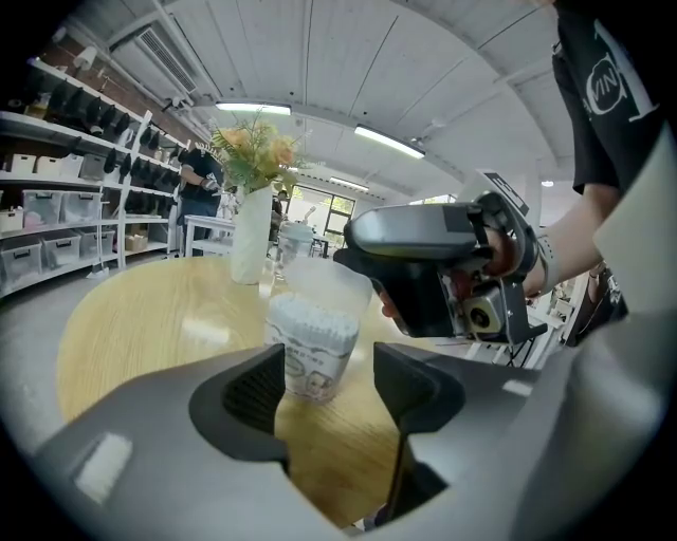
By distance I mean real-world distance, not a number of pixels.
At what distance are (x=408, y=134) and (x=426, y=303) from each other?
329.1cm

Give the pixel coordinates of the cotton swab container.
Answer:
(310,355)

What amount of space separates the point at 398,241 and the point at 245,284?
0.991 ft

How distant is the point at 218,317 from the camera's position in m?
0.180

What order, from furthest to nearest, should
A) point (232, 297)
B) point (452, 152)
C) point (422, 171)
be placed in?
point (422, 171)
point (452, 152)
point (232, 297)

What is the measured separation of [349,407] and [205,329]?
0.179 m

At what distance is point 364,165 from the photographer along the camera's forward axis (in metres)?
3.768

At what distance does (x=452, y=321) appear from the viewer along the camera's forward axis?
10.3cm

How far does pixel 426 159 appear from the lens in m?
2.463

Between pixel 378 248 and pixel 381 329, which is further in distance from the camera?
pixel 381 329

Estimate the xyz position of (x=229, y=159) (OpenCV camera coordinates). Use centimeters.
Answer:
(-17.9, -18.3, 20.8)

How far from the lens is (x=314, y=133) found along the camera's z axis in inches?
108.83

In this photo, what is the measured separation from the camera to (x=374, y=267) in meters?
0.111

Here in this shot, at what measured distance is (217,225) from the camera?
112.2 cm

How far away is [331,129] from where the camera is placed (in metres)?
2.538

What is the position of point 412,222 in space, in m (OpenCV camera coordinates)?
(0.048, -0.028, 0.092)

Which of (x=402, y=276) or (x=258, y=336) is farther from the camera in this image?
(x=258, y=336)

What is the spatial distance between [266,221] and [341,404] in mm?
317
